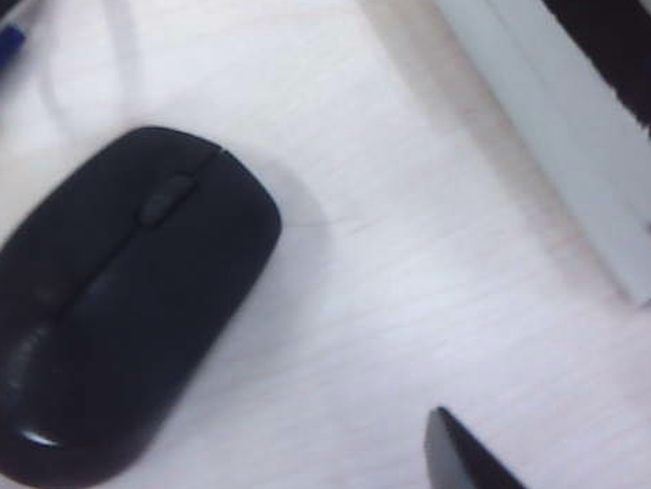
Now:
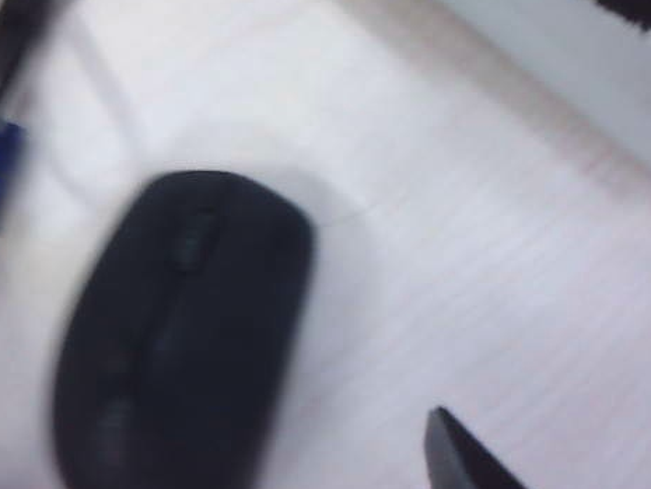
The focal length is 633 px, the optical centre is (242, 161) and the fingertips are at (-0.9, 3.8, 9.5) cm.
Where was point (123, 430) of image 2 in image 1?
[33, 362]
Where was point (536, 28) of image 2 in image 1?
[549, 103]
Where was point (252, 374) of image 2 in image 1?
[179, 344]
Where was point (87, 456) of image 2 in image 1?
out of view
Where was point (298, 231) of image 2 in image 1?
[267, 223]
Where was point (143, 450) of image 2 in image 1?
[47, 386]
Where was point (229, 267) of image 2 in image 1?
[190, 235]
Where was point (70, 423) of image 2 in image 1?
out of view
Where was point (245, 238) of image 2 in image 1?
[214, 213]
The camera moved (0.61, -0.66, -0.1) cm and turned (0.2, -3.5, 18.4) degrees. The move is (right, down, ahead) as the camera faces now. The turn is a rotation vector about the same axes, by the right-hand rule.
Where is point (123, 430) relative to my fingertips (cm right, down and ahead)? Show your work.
In image 1: (33, 362)
Lens distortion: small
Corrected for the turn = (33, 362) rotated by (-0.2, 3.5, -18.4) degrees = (147, 410)
Shift in x = 147 − 123 = 24 px
Pixels from centre = 147 − 242 = -95 px
Depth = (focal length × move right − pixels from centre × move ahead) / shift = (633 × 0.61 − (-95) × (-0.1)) / 24 = (386.13 − 9.5) / 24 = 376.63 / 24 = 15.7 cm
Right of the camera = (x − centre x) × depth / focal length = (123 − 242) × 15.7 / 633 = -3.0 cm
Down from the camera = (y − centre y) × depth / focal length = (430 − 161) × 15.7 / 633 = 6.7 cm
Offset = (right, down, depth) − fingertips = (-3.0, 6.7, 15.7) − (-0.9, 3.8, 9.5) = (-2.1, 2.9, 6.2) cm
If I closed now, would that point be between the fingertips? no
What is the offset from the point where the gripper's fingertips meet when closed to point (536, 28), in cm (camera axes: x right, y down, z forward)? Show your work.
In image 1: (549, 103)
Lens distortion: small
Corrected for the turn = (549, 103) rotated by (-0.2, 3.5, -18.4) degrees = (562, 0)
Shift in y = 0 − 28 = -28 px
Pixels from centre = 0 − 161 = -161 px
Depth = (focal length × move down − pixels from centre × move ahead) / shift = (633 × (-0.66) − (-161) × (-0.1)) / (-28) = (-417.78 − 16.1) / (-28) = -433.88 / (-28) = 15.5 cm
Right of the camera = (x − centre x) × depth / focal length = (536 − 242) × 15.5 / 633 = 7.2 cm
Down from the camera = (y − centre y) × depth / focal length = (28 − 161) × 15.5 / 633 = -3.3 cm
Offset = (right, down, depth) − fingertips = (7.2, -3.3, 15.5) − (-0.9, 3.8, 9.5) = (8.1, -7.1, 6.0) cm
If I closed now, would that point be between the fingertips? no
